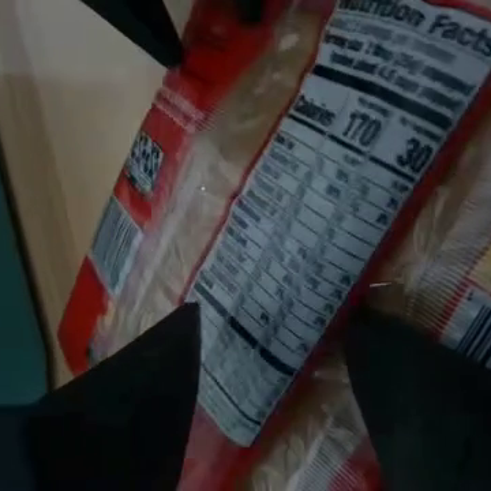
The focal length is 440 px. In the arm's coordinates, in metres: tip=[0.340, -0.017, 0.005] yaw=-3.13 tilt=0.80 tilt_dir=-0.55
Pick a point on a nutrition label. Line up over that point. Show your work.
Nutrition label: at (307, 232)
Where the gripper would land: (298, 324)
Gap right in the picture ≈ 0.004 m
Gap up in the picture ≈ 0.024 m
Picture right, in the arm's axes = (cos(yaw), sin(yaw)) = (cos(-3.13), sin(-3.13)) = (-1.000, -0.012)
Picture up, in the arm's axes = (-sin(yaw), cos(yaw)) = (0.012, -1.000)
Move = gap right · picture right + gap up · picture up = 0.004 · (-1.000, -0.012) + 0.024 · (0.012, -1.000) = (-0.004, -0.024) m
New position = tip + move = (0.340, -0.017) + (-0.004, -0.024) = (0.336, -0.041) m
Length of the move = √((-0.004)² + (-0.024)²) = 0.024 m
Lined up already (within 0.02 m)? 0.024 ≥ 0.02, so no
